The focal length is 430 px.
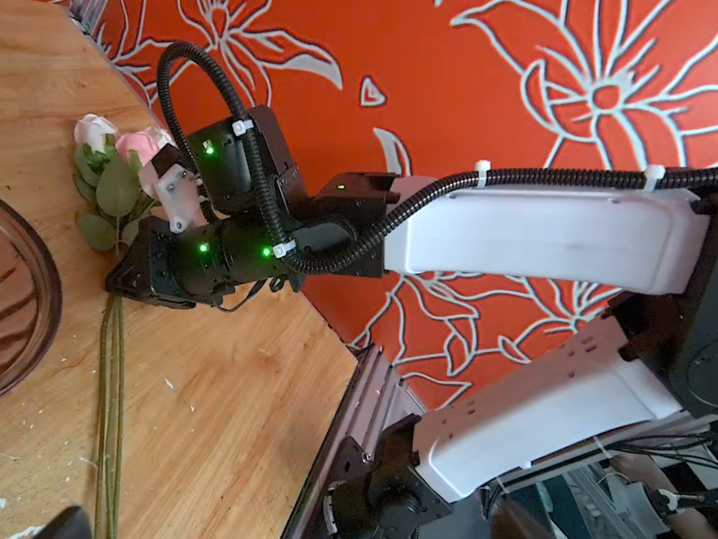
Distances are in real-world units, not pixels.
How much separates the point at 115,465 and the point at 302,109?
0.522 metres

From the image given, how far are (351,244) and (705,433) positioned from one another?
2.137 ft

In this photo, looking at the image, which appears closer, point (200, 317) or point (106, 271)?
point (106, 271)

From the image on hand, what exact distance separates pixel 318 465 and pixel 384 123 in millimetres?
446

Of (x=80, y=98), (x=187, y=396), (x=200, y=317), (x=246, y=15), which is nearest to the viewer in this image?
(x=187, y=396)

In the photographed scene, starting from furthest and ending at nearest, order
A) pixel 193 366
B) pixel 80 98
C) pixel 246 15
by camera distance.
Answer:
1. pixel 246 15
2. pixel 80 98
3. pixel 193 366

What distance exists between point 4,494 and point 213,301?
215mm

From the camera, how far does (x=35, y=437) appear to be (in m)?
0.291

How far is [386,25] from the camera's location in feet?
1.966

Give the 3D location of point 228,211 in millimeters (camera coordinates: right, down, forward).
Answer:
(-102, -42, 319)

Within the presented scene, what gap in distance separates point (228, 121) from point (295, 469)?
1.182ft

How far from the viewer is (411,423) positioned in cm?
44.3

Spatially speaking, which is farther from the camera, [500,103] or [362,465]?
[500,103]

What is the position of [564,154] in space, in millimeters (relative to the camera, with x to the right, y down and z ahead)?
(255, -137, 604)

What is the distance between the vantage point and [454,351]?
73.7cm

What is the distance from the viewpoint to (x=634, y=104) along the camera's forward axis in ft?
1.872

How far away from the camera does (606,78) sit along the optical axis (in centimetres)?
56.8

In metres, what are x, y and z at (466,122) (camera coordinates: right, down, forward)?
(0.138, -0.184, 0.618)

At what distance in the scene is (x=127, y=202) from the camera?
1.453ft

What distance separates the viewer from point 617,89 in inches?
22.38

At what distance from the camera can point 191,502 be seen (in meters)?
0.362
